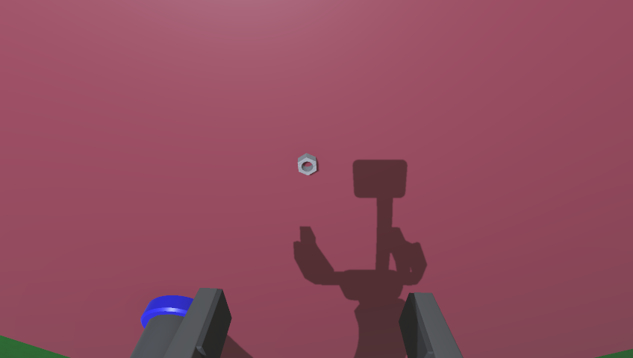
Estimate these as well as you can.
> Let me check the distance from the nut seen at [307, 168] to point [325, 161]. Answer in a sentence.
I'd say 0.018 m.
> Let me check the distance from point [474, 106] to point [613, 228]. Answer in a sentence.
I'd say 0.257 m.
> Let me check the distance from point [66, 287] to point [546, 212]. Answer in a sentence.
I'd say 0.583 m.
